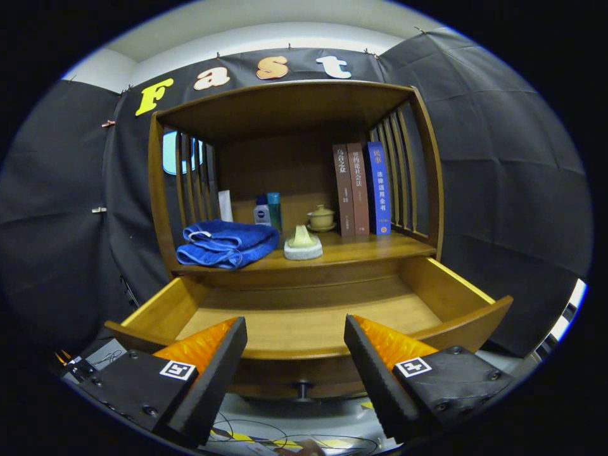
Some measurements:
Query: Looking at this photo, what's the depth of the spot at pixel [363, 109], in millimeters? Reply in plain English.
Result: Depth: 410 mm.
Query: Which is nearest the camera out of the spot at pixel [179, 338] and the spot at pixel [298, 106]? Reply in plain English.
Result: the spot at pixel [179, 338]
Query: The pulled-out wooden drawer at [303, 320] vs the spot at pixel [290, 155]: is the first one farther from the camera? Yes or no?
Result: no
